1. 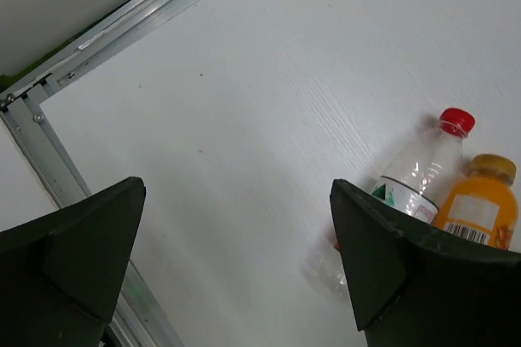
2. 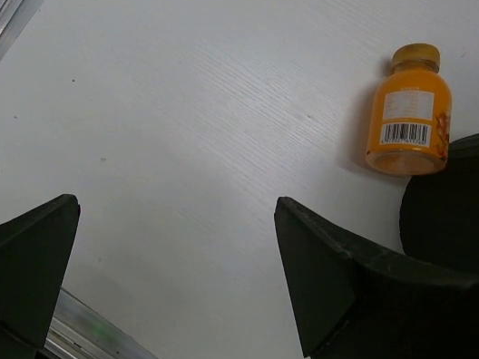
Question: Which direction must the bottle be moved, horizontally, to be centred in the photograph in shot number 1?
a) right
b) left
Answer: b

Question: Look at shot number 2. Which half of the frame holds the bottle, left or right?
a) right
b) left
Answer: a

